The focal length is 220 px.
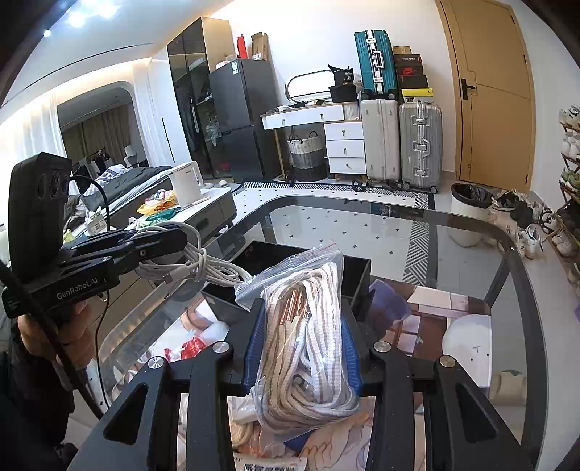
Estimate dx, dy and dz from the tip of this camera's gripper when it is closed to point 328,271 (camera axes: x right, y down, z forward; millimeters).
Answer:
(15, -25, 0)

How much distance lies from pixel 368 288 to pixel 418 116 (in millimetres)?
1651

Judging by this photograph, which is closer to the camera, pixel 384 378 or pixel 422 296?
pixel 384 378

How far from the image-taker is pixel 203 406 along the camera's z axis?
0.164 feet

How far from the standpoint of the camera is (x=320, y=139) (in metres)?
1.941

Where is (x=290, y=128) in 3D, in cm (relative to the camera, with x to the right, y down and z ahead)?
(-11.8, -134.3, 217.2)

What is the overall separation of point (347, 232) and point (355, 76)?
1.758m

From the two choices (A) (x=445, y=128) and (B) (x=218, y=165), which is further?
(B) (x=218, y=165)

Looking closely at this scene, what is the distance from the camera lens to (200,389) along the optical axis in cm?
5.6

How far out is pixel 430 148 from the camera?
4.457 feet

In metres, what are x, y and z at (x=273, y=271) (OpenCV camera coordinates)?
(-0.018, 0.013, 0.142)

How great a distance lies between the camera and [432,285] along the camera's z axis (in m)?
0.304

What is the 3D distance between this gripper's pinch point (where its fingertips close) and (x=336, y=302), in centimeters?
2.6

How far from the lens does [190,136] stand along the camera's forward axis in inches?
96.71

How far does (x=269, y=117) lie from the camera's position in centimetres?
185.1

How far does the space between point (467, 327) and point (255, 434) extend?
0.941 feet

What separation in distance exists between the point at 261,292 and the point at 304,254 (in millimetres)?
38

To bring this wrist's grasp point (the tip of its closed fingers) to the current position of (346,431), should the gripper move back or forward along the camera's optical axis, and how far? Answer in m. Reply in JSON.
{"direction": "forward", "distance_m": 0.033}

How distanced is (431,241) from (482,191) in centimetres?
94.8

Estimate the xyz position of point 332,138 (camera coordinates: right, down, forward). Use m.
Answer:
(0.268, -0.975, 1.742)

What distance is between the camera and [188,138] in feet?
8.147

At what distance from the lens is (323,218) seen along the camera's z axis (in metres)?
0.541

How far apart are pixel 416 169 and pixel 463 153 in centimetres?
73.0

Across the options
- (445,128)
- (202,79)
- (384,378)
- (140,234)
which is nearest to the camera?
(384,378)

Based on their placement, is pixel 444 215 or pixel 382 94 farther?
pixel 382 94

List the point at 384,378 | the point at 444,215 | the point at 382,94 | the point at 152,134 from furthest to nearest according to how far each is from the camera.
the point at 152,134
the point at 382,94
the point at 444,215
the point at 384,378

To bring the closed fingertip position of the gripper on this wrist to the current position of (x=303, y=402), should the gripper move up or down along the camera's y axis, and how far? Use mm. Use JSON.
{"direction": "down", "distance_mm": 31}
